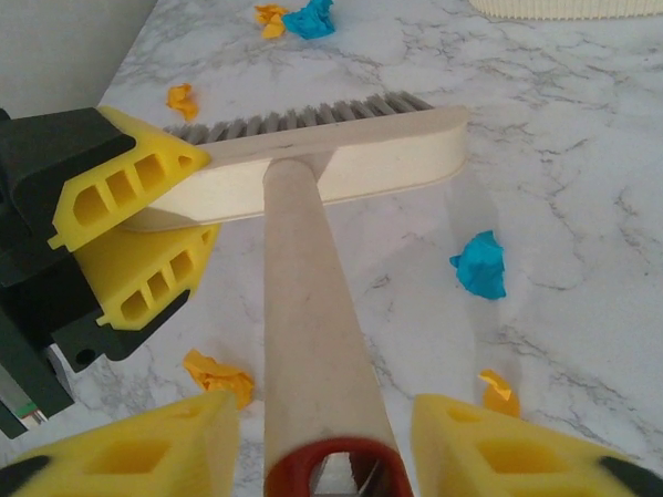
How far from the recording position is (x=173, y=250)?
16.2 cm

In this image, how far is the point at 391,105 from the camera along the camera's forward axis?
0.22 m

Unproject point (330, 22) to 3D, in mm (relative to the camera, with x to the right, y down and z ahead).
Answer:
(-1, -219, 418)

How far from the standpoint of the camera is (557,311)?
0.816ft

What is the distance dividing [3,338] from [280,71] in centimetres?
37.9

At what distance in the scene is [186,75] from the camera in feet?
1.65

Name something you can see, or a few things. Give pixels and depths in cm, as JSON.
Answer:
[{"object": "wooden handle", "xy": [307, 309], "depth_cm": 9.3}]

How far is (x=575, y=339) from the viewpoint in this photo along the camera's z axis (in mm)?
240

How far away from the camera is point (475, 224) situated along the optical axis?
0.29 meters

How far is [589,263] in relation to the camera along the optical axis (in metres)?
0.25

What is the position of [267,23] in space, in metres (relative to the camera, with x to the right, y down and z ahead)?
(-0.068, -0.239, 0.457)

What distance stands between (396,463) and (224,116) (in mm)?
429

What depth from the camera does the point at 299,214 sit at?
12.8 centimetres

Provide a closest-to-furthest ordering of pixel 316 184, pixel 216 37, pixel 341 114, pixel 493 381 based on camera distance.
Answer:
pixel 316 184 → pixel 341 114 → pixel 493 381 → pixel 216 37

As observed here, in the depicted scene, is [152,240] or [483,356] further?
[483,356]

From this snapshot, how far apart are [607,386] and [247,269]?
252 millimetres

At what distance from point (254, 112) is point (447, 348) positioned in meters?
0.29

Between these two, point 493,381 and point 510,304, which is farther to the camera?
point 510,304
